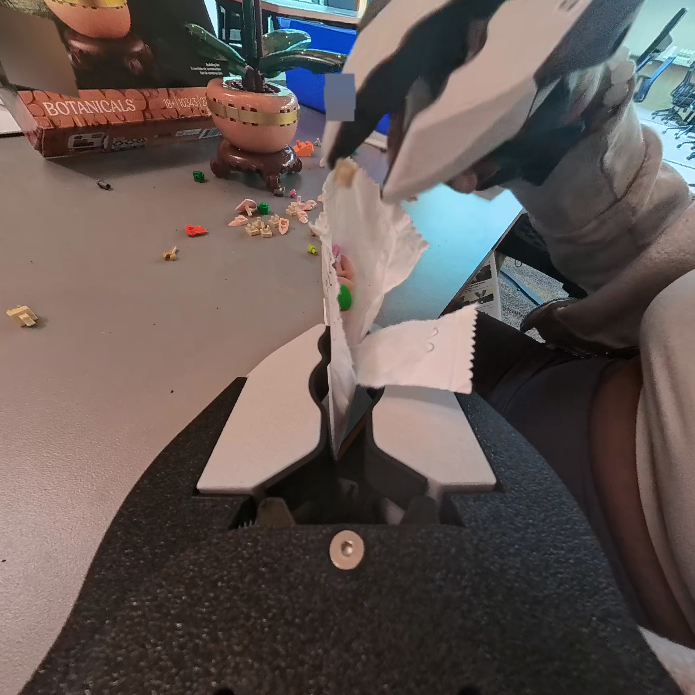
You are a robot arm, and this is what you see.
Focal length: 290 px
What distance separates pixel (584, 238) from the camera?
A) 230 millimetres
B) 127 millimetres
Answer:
A
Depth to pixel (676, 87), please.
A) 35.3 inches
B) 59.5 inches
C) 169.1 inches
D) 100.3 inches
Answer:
C
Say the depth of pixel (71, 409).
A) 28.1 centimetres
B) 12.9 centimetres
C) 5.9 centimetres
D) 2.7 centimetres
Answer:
B
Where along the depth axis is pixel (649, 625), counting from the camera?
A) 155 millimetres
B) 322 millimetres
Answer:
A
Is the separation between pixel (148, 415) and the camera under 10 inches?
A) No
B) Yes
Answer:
B
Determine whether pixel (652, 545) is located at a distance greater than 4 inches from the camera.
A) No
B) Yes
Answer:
B
